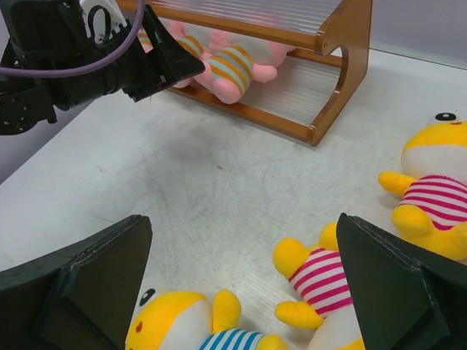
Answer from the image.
| the pink-striped shirt at <451, 202> left/right from fingers (cm) | right 22.4 |
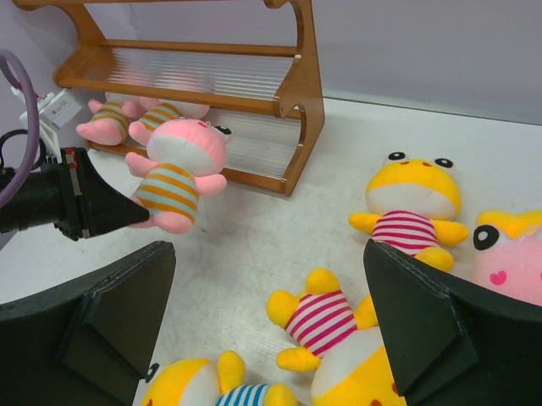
| the pink toy at <187, 154> left/right from fingers (cm) | left 10.4 |
